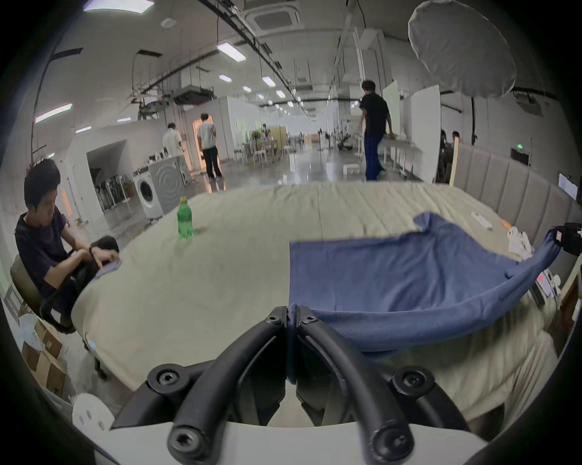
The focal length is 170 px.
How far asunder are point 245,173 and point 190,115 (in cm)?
471.8

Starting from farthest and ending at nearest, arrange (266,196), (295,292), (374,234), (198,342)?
(266,196), (374,234), (295,292), (198,342)

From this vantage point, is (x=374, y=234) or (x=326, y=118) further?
(x=326, y=118)

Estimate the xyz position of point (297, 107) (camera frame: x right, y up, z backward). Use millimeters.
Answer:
(282, 5380, -6145)

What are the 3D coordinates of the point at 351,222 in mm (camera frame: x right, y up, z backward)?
(205, 38, -562)

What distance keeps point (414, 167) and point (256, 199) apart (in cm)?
352.0

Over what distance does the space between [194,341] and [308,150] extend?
729.4 cm

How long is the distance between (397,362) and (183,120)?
28.667ft

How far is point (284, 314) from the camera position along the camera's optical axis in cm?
9.4

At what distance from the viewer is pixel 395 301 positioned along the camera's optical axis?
0.925 feet

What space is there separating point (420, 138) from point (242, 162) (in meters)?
5.64

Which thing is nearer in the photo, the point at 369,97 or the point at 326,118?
the point at 369,97

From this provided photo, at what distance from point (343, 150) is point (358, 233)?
7139 mm

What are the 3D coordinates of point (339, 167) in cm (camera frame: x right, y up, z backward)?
(115.9, 155.8, -382.1)

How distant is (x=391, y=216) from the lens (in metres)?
0.58

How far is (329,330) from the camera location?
0.07 metres

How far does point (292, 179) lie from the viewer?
3.28 m

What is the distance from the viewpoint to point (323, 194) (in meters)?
0.83

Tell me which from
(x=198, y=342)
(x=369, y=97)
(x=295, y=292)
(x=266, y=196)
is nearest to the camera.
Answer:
(x=198, y=342)

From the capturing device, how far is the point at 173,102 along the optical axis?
15.161 ft

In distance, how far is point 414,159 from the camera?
2.73 metres

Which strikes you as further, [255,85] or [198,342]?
[255,85]

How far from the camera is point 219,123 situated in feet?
18.73
